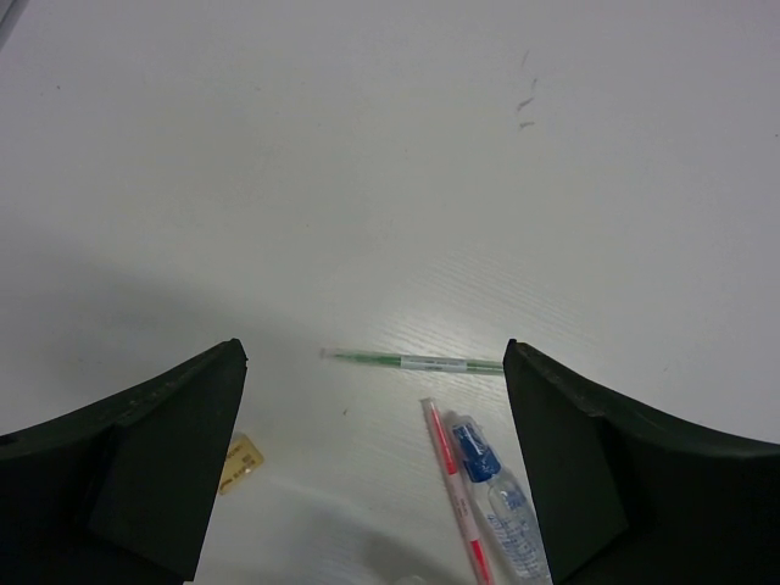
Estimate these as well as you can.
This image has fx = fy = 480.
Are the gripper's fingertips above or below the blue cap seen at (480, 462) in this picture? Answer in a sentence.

In the picture, the gripper's fingertips are above the blue cap seen at (480, 462).

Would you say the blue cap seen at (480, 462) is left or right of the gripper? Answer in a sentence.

It's right for the blue cap seen at (480, 462).

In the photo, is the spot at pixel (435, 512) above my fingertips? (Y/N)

N.

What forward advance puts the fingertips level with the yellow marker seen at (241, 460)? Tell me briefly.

1.3 inches.

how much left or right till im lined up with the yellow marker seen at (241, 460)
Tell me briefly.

Just about 3.6 inches to the left.

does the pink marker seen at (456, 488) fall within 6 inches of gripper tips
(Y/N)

N

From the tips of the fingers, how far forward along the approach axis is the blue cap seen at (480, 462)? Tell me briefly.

Looks like 1.4 inches.

